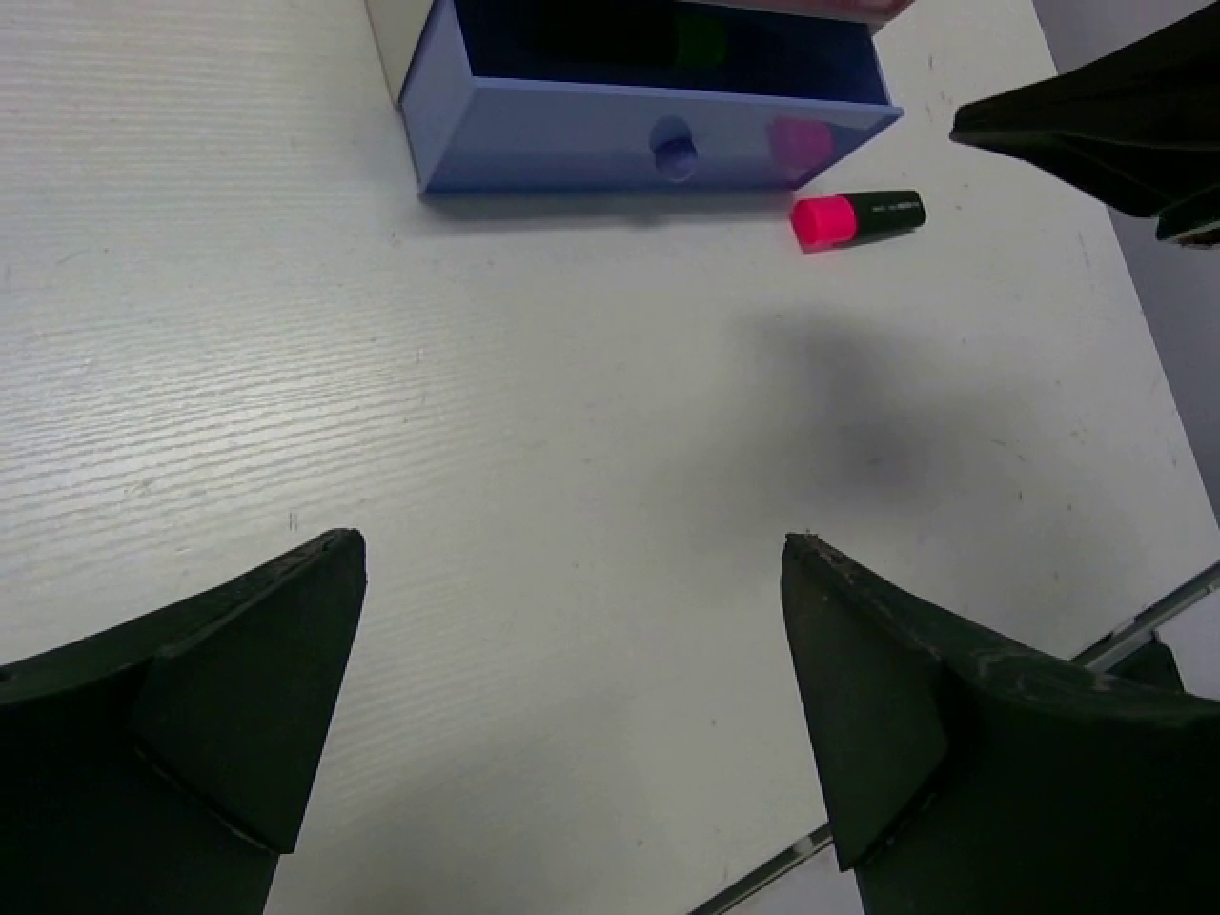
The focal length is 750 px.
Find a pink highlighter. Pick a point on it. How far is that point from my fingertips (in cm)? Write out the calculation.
Where the fingertips would meet: pixel (568, 549), depth ≈ 14.9 cm
Pink highlighter: pixel (841, 220), depth ≈ 41.6 cm
Forward = object depth - fingertip depth = 41.6 - 14.9 = 26.7 cm
Right of the fingertips ≈ 14.3 cm
Down from the fingertips ≈ -15.3 cm
Distance = sqrt(forward^2 + right^2 + down^2) = sqrt(26.7^2 + 14.3^2 + (-15.3)^2) = 33.9 cm
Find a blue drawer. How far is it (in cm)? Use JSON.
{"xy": [502, 115], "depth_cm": 27.5}
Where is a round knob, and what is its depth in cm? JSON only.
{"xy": [675, 153], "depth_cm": 33.1}
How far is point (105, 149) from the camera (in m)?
0.266
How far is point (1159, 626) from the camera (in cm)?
51.0
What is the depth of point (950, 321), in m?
0.471
